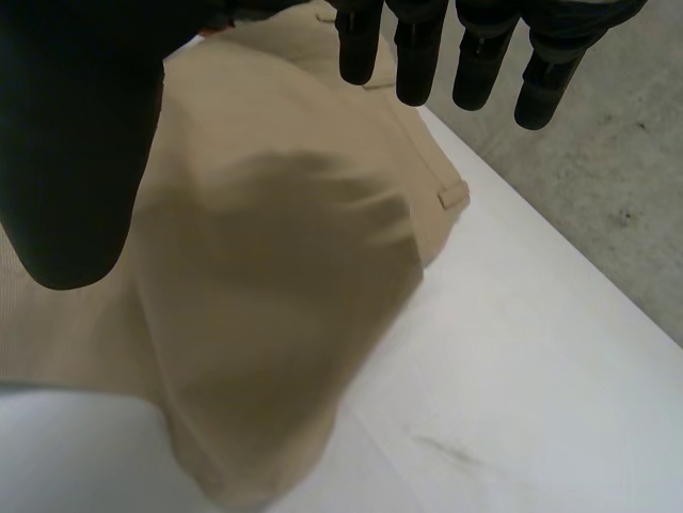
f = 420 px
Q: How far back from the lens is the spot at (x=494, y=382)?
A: The camera is 359 millimeters from the spot at (x=494, y=382).
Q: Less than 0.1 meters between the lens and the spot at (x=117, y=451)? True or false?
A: false
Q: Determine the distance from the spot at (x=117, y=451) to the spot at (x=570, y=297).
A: Around 483 millimeters.
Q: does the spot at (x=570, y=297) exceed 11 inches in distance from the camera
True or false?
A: true
